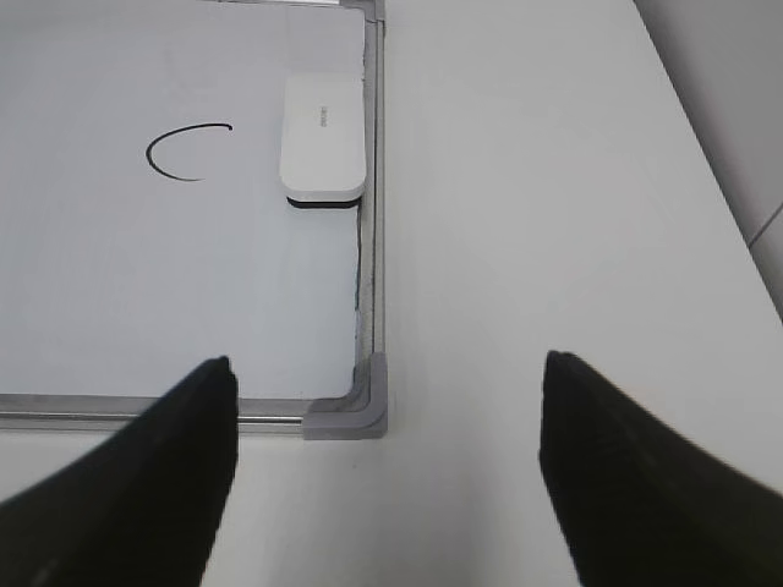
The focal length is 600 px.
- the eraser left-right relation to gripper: Left
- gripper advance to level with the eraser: 0.357 metres
